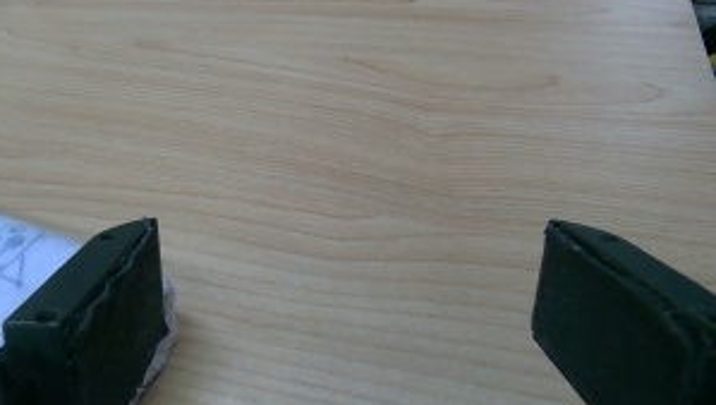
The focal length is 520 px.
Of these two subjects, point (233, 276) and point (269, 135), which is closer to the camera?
point (233, 276)

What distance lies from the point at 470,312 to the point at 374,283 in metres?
0.032

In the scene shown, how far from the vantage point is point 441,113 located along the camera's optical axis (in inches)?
8.99

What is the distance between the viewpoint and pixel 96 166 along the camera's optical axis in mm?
214

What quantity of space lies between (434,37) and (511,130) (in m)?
0.073

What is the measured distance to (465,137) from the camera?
0.218 m

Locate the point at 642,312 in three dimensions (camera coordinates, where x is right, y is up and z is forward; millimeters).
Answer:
(38, -15, 74)

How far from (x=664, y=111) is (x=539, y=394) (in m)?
0.138

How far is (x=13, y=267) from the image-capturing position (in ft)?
0.487

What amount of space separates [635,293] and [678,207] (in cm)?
13.9

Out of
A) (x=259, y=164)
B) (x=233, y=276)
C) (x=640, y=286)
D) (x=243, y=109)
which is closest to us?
(x=640, y=286)

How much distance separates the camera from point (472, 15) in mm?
276

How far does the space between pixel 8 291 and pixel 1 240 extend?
0.021m

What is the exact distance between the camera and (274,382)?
0.503 feet

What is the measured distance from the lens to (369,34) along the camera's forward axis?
270mm

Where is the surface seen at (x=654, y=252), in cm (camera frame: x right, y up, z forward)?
(9.7, -1.7, 18.1)

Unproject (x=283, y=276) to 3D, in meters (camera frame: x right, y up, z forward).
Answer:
(-0.026, -0.026, 0.177)

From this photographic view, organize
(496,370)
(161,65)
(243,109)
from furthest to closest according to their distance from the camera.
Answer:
(161,65)
(243,109)
(496,370)

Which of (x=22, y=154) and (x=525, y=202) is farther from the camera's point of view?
(x=22, y=154)

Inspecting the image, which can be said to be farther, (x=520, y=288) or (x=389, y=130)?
(x=389, y=130)

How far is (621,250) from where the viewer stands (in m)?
0.085

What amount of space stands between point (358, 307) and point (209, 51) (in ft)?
0.549

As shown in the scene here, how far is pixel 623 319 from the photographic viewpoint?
7.7 cm
